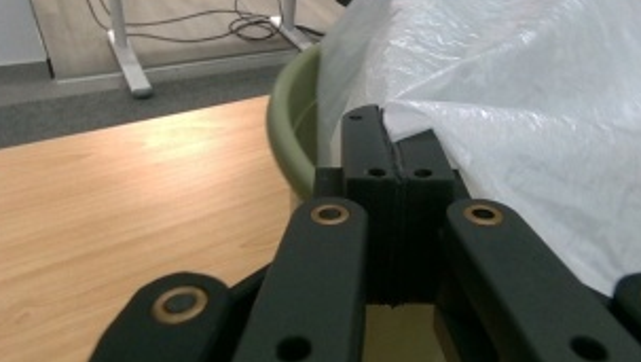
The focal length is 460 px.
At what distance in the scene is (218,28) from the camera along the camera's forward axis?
211.9 centimetres

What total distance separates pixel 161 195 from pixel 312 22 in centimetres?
200.0

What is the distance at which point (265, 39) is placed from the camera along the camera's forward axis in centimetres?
208.9

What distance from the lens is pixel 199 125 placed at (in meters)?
0.520

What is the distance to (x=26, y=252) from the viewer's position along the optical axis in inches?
14.63

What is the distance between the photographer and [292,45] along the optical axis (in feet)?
6.792

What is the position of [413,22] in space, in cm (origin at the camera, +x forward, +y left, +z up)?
(16.9, -3.5, 6.0)

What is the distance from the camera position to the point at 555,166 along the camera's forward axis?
0.406 ft

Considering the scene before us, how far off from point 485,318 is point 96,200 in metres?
0.418

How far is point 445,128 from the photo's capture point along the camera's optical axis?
4.56 inches

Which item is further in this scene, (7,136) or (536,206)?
(7,136)

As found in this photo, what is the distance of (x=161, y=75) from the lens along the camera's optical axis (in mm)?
1759

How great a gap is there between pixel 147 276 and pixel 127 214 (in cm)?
7.1

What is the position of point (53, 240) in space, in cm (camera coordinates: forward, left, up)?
(38.3, 21.2, -4.7)

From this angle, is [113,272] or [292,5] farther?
[292,5]

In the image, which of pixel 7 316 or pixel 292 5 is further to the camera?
pixel 292 5

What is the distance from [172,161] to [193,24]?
1837 millimetres
